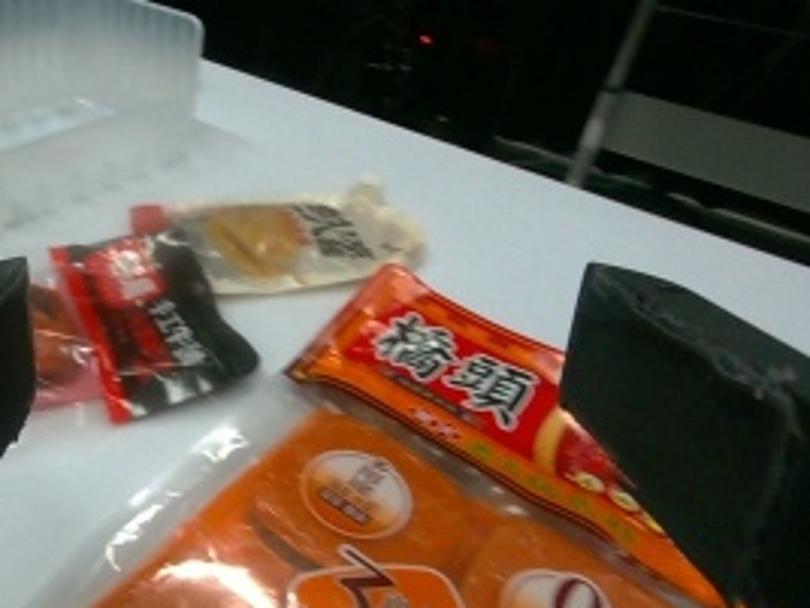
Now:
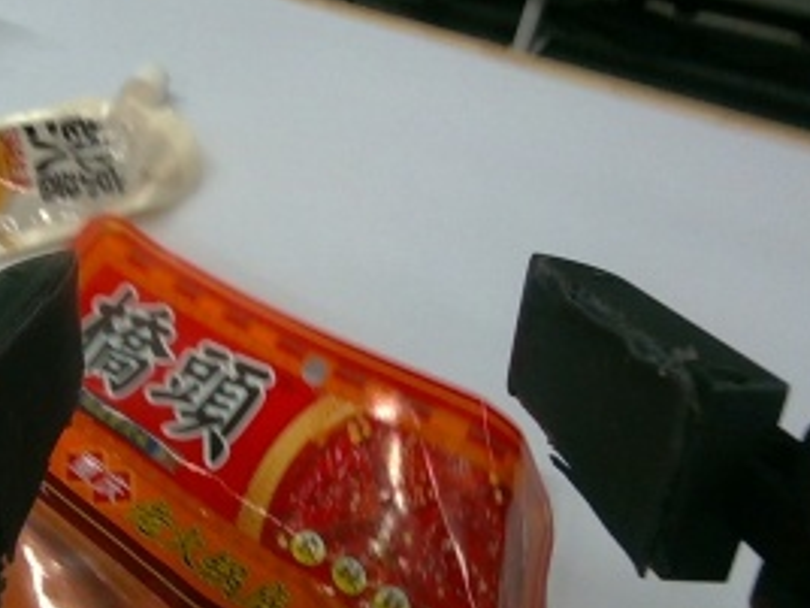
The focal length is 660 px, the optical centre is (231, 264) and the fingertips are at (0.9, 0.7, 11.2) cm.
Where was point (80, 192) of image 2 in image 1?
[344, 253]
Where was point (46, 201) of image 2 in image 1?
[325, 256]
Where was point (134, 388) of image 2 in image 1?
[434, 377]
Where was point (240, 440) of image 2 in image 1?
[522, 415]
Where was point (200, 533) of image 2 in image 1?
[515, 464]
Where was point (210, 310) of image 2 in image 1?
[476, 333]
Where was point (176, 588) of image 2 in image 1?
[516, 487]
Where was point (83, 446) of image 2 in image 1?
[415, 405]
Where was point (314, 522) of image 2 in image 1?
[589, 468]
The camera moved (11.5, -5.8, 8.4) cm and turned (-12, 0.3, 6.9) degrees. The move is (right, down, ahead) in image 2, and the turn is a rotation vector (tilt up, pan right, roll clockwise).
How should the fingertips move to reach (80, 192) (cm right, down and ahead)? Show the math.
Same point in image 1: (344, 253)
Lens distortion: small
With the camera's turn undone = (344, 253) rotated by (12, -0.3, -6.9) degrees = (333, 99)
Shift in x = 333 - 80 = 253 px
Pixels from centre = 333 - 231 = 102 px
Depth = (focal length * move right - pixels from centre * move ahead) / shift = (660 * 11.5 - 102 * 8.4) / 253 = (7590 - 856.8) / 253 = 6733.2 / 253 = 26.6 cm
Right of the camera = (x - centre x) * depth / focal length = (80 - 231) * 26.6 / 660 = -6.1 cm
Down from the camera = (y - centre y) * depth / focal length = (192 - 264) * 26.6 / 660 = -2.9 cm
Offset = (right, down, depth) - fingertips = (-6.1, -2.9, 26.6) - (0.9, 0.7, 11.2) = (-7.0, -3.6, 15.4) cm
Between the fingers? no
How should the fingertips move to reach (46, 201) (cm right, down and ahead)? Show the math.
Same point in image 1: (325, 256)
Lens distortion: small
With the camera's turn undone = (325, 256) rotated by (12, -0.3, -6.9) degrees = (314, 104)
Shift in x = 314 - 46 = 268 px
Pixels from centre = 314 - 231 = 83 px
Depth = (focal length * move right - pixels from centre * move ahead) / shift = (660 * 11.5 - 83 * 8.4) / 268 = (7590 - 697.2) / 268 = 6892.8 / 268 = 25.7 cm
Right of the camera = (x - centre x) * depth / focal length = (46 - 231) * 25.7 / 660 = -7.2 cm
Down from the camera = (y - centre y) * depth / focal length = (201 - 264) * 25.7 / 660 = -2.5 cm
Offset = (right, down, depth) - fingertips = (-7.2, -2.5, 25.7) - (0.9, 0.7, 11.2) = (-8.1, -3.2, 14.5) cm
Between the fingers? no
